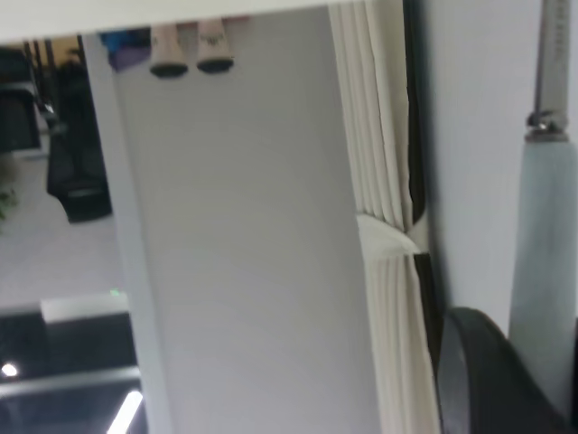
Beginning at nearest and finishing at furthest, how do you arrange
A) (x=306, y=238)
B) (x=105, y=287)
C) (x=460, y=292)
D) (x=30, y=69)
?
(x=460, y=292) → (x=306, y=238) → (x=30, y=69) → (x=105, y=287)

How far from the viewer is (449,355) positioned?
111 millimetres

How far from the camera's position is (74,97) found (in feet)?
9.380

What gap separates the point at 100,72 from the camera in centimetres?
135.8

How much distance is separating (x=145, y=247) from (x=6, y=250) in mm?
2813

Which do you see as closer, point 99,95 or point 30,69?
point 99,95

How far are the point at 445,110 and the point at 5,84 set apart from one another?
2374mm

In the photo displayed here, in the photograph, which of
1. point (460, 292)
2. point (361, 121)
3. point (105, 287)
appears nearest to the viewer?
point (460, 292)

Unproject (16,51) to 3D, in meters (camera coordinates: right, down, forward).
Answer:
(-1.266, -0.781, 2.542)

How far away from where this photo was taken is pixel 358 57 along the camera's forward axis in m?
1.101

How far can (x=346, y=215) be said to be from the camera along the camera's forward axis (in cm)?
133.3

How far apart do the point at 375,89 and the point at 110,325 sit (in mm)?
3094

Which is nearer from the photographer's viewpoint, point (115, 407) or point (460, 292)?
point (460, 292)

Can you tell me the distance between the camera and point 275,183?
4.404 feet

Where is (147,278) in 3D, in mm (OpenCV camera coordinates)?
(-367, 136, 1382)

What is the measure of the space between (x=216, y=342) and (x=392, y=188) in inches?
23.65

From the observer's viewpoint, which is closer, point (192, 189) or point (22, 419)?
point (192, 189)

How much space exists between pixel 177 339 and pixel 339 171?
579mm

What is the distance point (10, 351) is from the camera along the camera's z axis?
3.761 meters

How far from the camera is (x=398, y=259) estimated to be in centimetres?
112.5

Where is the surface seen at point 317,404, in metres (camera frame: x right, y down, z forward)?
(0.056, 0.450, 1.381)

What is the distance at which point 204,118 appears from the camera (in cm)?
134.6

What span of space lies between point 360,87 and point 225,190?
16.96 inches
